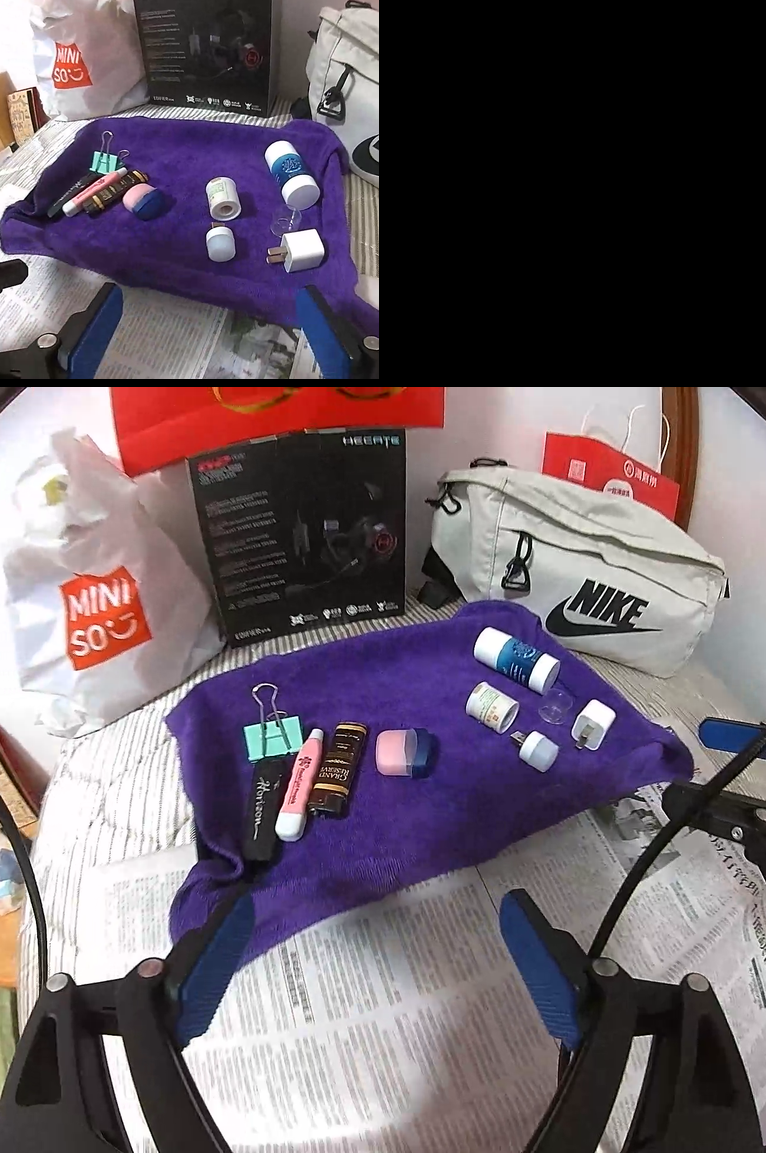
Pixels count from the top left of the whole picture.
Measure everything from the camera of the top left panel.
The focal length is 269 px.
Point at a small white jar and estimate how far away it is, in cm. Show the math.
Position in the image: (223, 198)
Edges: (218, 177), (228, 221)
Apparent span = sqrt((228 - 218)**2 + (221 - 177)**2) = 45 px
Physical span ~ 4.2 cm
Distance = focal length * physical span / apparent span = 269 * 4.2 / 45 = 25.1 cm
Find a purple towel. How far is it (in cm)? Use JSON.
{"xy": [170, 146], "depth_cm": 34.0}
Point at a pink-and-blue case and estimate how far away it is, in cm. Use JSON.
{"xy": [143, 198], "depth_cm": 25.6}
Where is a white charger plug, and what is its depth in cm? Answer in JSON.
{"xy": [301, 250], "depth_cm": 19.9}
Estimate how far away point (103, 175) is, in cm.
31.2
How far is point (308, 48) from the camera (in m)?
0.349
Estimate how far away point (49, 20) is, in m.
0.250
